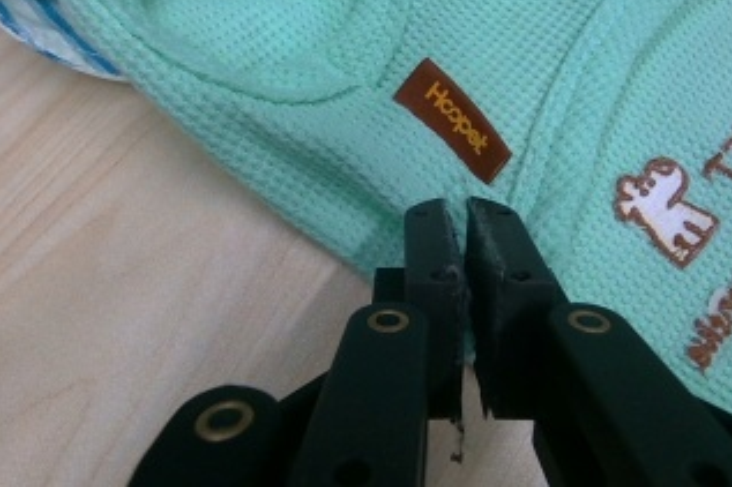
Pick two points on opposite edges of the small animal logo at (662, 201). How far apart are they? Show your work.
Physical span ≈ 2.0 cm
Edge pixels: (632, 175), (707, 239)
Span in pixels = √((707 - 632)² + (239 - 175)²) = 99 px
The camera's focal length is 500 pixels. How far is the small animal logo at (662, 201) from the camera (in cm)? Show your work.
Depth = focal length × physical span / span in pixels = 500 × 2.0 / 99 = 10.1 cm
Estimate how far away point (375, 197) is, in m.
0.095
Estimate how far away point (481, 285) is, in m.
0.083
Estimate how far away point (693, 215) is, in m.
0.101
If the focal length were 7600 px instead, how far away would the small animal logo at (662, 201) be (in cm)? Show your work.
Depth = focal length × physical span / span in pixels = 7600 × 2.0 / 99 = 153.5 cm
